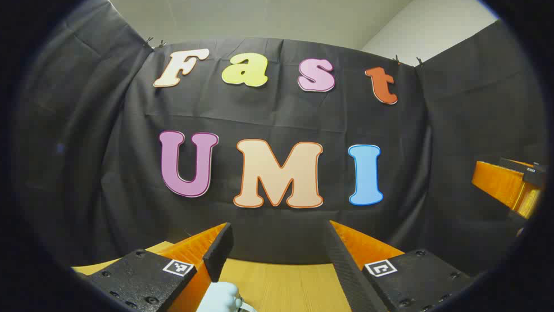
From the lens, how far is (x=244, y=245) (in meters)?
0.665

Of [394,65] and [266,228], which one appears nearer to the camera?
[266,228]

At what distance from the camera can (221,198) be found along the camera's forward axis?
675 millimetres

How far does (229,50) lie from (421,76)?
1284 millimetres

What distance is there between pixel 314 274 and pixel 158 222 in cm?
75.3

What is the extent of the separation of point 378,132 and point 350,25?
6.028 ft

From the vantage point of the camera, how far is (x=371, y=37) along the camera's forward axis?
1570 mm

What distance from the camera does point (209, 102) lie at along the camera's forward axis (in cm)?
75.5

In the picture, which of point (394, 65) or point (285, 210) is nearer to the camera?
point (285, 210)

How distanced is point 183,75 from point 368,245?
3.528 ft

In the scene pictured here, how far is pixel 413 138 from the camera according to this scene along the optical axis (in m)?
0.722

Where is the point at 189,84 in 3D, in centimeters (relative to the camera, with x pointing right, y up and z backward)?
(-45.5, 41.0, -78.2)

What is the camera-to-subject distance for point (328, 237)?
5.08 inches

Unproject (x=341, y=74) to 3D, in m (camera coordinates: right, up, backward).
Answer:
(0.340, 0.480, -0.807)

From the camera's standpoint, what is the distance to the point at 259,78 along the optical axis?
796mm

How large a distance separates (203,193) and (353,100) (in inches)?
32.52

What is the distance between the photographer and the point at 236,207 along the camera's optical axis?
671mm

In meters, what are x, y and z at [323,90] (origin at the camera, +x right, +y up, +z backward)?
(0.222, 0.351, -0.787)

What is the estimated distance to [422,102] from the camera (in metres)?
0.768

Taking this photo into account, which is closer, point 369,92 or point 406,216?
point 406,216

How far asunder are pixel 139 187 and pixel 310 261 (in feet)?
2.905
